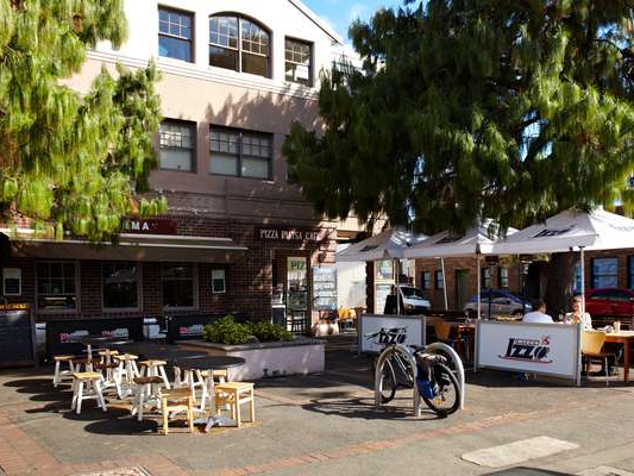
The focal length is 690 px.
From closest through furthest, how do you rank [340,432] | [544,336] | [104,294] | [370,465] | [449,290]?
[370,465] → [340,432] → [544,336] → [104,294] → [449,290]

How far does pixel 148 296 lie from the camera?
55.6ft

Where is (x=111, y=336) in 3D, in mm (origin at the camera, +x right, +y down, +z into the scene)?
(-4301, 2051, 14426)

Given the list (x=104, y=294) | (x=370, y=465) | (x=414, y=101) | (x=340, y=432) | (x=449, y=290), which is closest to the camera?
(x=370, y=465)

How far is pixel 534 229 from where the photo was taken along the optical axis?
41.7 feet

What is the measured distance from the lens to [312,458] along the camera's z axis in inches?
269

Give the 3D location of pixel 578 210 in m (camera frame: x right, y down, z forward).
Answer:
(4.67, -0.50, 12.42)

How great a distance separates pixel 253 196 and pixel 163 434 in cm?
1129

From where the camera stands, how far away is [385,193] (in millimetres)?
14026

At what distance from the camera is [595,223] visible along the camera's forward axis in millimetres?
11769

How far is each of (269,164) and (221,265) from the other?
3167 mm

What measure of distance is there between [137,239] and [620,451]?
11.3m

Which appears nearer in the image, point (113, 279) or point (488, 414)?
point (488, 414)

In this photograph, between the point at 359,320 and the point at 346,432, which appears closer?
the point at 346,432

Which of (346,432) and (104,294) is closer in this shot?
(346,432)

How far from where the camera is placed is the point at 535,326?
11349 millimetres

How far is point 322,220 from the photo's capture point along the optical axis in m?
19.8

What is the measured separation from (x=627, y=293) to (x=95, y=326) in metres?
19.7

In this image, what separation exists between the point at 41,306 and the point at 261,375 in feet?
21.9

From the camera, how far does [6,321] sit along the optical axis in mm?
13063

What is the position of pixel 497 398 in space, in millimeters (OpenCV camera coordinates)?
(2575, 2279, 9899)

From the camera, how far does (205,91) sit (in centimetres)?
1776

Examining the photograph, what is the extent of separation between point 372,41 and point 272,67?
462cm
